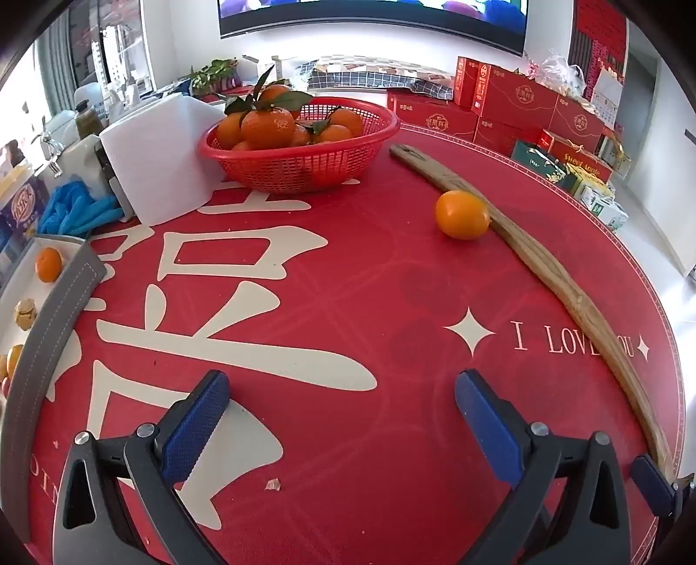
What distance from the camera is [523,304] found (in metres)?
0.137

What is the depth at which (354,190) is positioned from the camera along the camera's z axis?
0.201 meters

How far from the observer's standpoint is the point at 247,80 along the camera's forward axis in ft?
4.054

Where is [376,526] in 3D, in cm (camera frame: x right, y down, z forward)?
(1.4, 9.1, 7.6)

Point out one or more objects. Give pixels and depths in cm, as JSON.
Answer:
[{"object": "loose orange", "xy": [462, 214], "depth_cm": 14.8}, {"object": "red basket", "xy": [300, 160], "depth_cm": 15.3}, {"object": "white paper roll", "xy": [152, 157], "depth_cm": 14.1}, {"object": "red table", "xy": [348, 282], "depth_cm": 14.6}, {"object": "long wooden back scratcher", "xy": [539, 270], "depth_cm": 14.4}]

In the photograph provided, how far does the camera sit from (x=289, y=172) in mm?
163

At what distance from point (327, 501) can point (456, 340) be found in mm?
96

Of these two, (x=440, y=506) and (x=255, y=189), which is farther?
(x=255, y=189)

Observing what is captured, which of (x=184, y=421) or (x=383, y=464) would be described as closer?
(x=184, y=421)

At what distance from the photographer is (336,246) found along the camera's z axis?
0.533ft

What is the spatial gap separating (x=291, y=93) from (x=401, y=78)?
1.300 meters

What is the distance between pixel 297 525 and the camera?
76mm

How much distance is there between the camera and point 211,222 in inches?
7.13

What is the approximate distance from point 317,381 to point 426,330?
0.192ft

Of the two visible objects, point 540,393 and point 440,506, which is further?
point 540,393

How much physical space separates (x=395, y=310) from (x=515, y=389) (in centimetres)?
7.6

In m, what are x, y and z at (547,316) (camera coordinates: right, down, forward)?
(0.130, 0.012, 0.131)

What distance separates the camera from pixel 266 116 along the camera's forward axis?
0.155m
